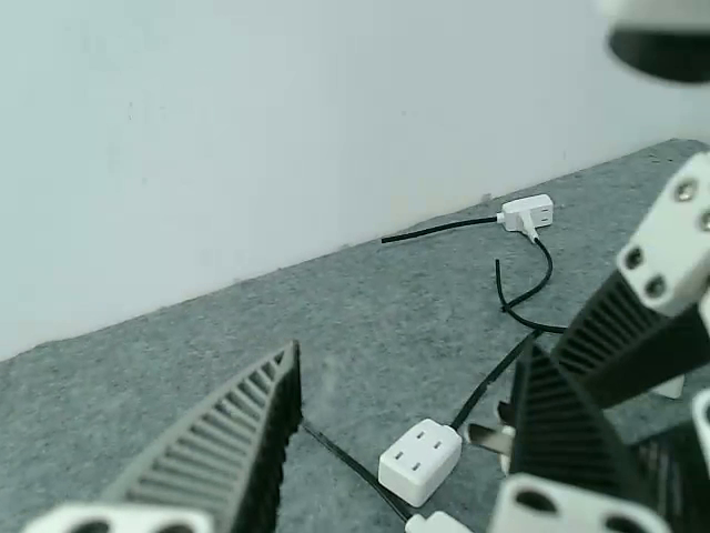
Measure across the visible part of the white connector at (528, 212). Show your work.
Real size ≈ 5.0 cm
Opposite edges: (511, 230), (546, 195)
Size in the image = √((546 − 511)² + (230 − 195)²) = 49 px
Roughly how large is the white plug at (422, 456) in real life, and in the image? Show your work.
Real size ≈ 4.9 cm
Opposite edges: (392, 490), (448, 428)
Size in the image = √((448 − 392)² + (490 − 428)²) = 84 px
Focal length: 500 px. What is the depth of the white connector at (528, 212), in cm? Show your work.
Depth = focal length × real size ÷ size in the image = 500 × 5.0 ÷ 49 = 51.0 cm
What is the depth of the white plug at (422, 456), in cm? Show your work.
Depth = focal length × real size ÷ size in the image = 500 × 4.9 ÷ 84 = 29.2 cm
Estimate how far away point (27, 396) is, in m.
0.41
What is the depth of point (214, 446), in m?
0.09
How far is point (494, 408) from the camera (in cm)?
33.3
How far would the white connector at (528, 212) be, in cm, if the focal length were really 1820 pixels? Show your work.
Depth = focal length × real size ÷ size in the image = 1820 × 5.0 ÷ 49 = 185.7 cm
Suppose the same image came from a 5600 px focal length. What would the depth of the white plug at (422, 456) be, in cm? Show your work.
Depth = focal length × real size ÷ size in the image = 5600 × 4.9 ÷ 84 = 326.7 cm
